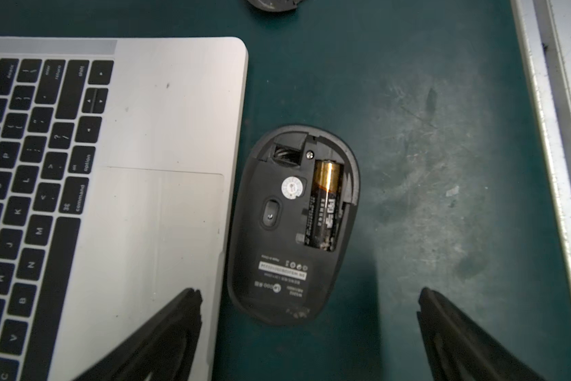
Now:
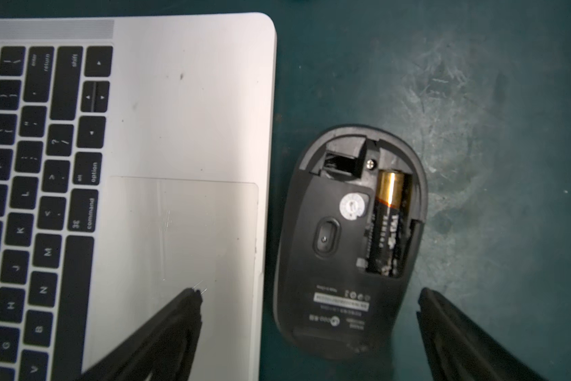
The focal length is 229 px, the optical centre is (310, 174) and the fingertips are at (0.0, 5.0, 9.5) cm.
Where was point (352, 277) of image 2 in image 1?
[291, 249]
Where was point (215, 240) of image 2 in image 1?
[184, 222]
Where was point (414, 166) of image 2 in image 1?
[348, 158]
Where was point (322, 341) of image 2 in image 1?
[266, 307]
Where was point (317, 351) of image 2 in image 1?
[261, 316]
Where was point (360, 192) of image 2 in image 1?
[299, 177]
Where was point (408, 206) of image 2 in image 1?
[341, 191]
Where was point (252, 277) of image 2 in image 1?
[215, 255]
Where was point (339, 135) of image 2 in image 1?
[285, 131]
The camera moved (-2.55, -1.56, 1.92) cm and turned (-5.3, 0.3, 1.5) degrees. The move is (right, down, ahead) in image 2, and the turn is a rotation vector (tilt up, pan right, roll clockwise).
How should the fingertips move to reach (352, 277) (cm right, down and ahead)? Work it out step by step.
In image 1: (291, 249)
Lens distortion: small
Without the rotation = (291, 249) rotated by (5.3, -0.3, -1.5) degrees = (292, 227)
Parallax in x = 292 − 352 = -60 px
Pixels from centre = 292 − 310 = -18 px
Depth = (focal length × move right − pixels from centre × move ahead) / parallax = (229 × (-2.55) − (-18) × 1.92) / (-60) = (-583.95 − (-34.56)) / (-60) = -549.39 / (-60) = 9.2 cm
Right of the camera ≈ 1.7 cm
Down from the camera ≈ 3.9 cm
Offset = (right, down, depth) − fingertips = (1.7, 3.9, 9.2) − (0.0, 5.0, 9.5) = (1.7, -1.1, -0.3) cm
Between the fingers? maybe
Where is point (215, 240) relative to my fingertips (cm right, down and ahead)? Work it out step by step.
In image 1: (184, 222)
Lens distortion: small
Without the rotation = (184, 222) rotated by (5.3, -0.3, -1.5) degrees = (185, 204)
Parallax in y = 204 − 240 = -36 px
Pixels from centre = 204 − 174 = 30 px
Depth = (focal length × move down − pixels from centre × move ahead) / parallax = (229 × (-1.56) − 30 × 1.92) / (-36) = (-357.24 − 57.6) / (-36) = -414.84 / (-36) = 11.5 cm
Right of the camera ≈ -4.8 cm
Down from the camera ≈ 3.1 cm
Offset = (right, down, depth) − fingertips = (-4.8, 3.1, 11.5) − (0.0, 5.0, 9.5) = (-4.8, -1.9, 2.0) cm
Between the fingers? no
